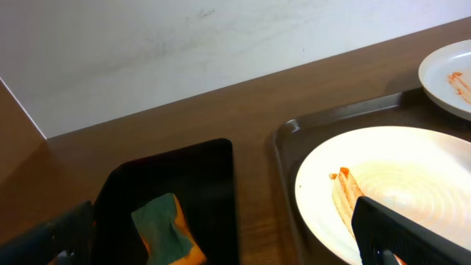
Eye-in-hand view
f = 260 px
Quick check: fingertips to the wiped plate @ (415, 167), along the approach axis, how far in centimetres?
16.0 cm
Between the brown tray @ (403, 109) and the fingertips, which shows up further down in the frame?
the fingertips
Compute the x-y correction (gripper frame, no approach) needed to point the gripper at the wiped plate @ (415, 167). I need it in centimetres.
20.6 cm to the right, 9.7 cm down
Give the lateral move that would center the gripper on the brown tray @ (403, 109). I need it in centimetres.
25.1 cm to the right
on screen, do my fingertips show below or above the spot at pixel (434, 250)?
above
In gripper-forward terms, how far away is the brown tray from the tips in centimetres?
26.6 cm
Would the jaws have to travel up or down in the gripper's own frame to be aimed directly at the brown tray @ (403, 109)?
down
